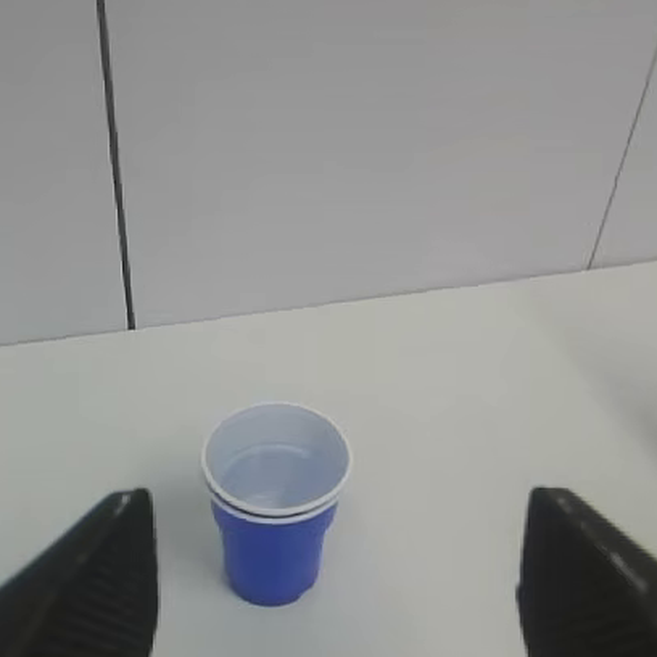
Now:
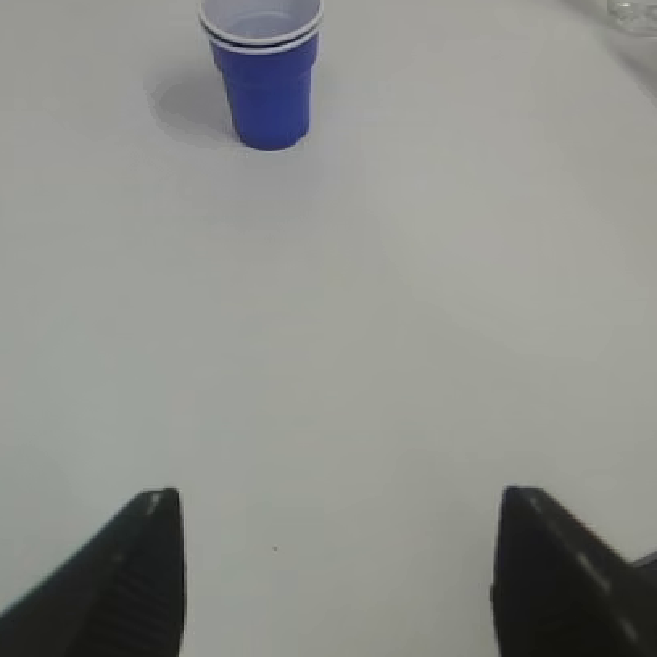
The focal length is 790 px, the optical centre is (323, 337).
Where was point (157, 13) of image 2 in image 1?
[159, 398]
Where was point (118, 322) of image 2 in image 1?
out of view
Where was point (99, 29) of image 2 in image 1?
[90, 412]
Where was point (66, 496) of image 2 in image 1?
out of view
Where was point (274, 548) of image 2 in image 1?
out of view
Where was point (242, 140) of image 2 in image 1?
[234, 590]
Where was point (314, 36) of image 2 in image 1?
[334, 504]
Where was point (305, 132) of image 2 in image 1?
[313, 583]
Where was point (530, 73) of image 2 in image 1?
hidden
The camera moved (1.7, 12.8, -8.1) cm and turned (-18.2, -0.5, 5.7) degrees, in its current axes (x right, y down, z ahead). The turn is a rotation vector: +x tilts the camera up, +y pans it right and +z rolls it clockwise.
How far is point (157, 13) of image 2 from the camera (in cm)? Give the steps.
Match in image 1: (159, 398)
Lens distortion: small
With the camera's turn undone = (159, 398) rotated by (18.2, 0.5, -5.7) degrees = (157, 160)
Parallax in y = 160 − 13 = 147 px
Pixels from centre = 160 − 337 = -177 px
Depth = (focal length × move down − pixels from centre × move ahead) / parallax = (790 × 12.8 − (-177) × (-8.1)) / 147 = (10112 − 1433.7) / 147 = 8678.3 / 147 = 59.0 cm
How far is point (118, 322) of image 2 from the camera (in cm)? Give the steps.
Match in image 1: out of view, so can't triangulate
Depth by eye ≈ 43.6 cm
